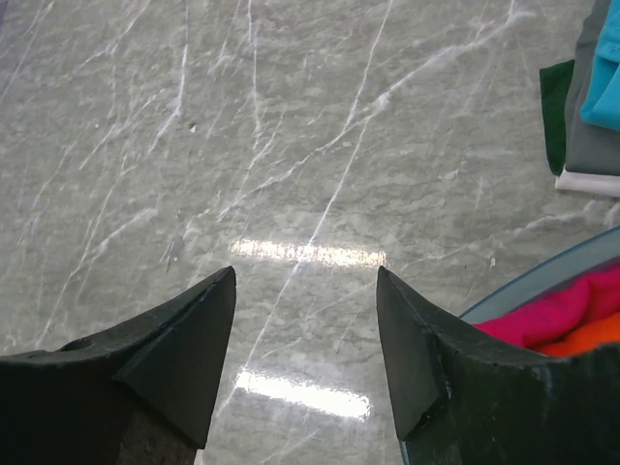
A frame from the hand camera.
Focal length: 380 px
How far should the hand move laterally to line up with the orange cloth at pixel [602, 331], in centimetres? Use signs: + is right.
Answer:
16.4
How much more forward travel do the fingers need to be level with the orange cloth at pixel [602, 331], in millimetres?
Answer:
11
